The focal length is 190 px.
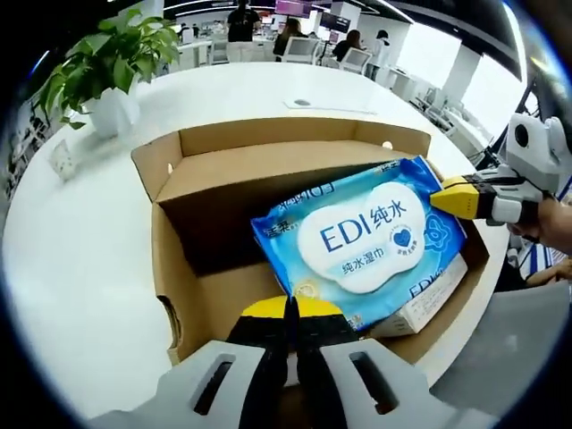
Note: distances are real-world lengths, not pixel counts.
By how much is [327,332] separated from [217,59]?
124.72 inches

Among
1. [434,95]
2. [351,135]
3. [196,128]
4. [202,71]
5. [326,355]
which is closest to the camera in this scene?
[326,355]

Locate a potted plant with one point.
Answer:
[107, 62]

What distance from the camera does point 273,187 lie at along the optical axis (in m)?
0.14

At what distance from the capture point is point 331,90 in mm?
526

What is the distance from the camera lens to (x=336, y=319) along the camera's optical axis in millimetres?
75

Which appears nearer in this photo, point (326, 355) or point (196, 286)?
point (326, 355)

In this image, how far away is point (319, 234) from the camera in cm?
13.4

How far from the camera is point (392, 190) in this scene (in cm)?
14.2

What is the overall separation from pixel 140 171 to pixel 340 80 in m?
0.84

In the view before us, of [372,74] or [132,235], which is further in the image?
[372,74]

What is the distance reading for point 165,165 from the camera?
0.464ft

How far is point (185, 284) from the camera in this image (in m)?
0.11

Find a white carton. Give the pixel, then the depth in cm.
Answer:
[430, 299], 11.7 cm

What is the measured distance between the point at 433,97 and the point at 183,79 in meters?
4.31

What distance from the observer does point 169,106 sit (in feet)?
1.16

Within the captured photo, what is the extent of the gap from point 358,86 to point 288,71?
31.2cm

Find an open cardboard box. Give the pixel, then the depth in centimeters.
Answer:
[223, 144], 23.8 centimeters

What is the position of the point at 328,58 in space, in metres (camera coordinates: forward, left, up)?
(2.347, -0.601, 2.578)

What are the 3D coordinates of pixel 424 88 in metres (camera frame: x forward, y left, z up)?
(3.092, -3.308, 3.130)
